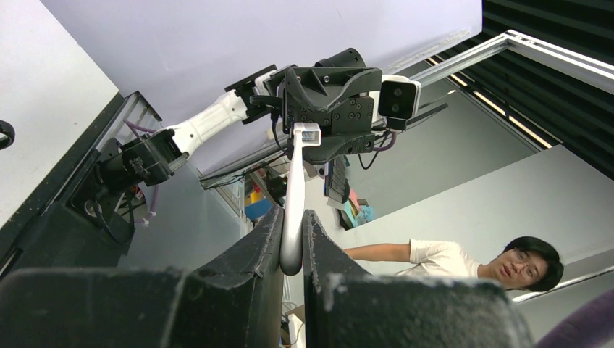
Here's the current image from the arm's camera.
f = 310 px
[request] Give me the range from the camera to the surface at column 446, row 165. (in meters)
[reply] Close to 3.00 metres.
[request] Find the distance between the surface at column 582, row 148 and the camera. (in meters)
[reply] 2.44 metres or so.
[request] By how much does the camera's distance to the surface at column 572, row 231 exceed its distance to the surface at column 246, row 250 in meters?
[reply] The gap is 2.18 metres.
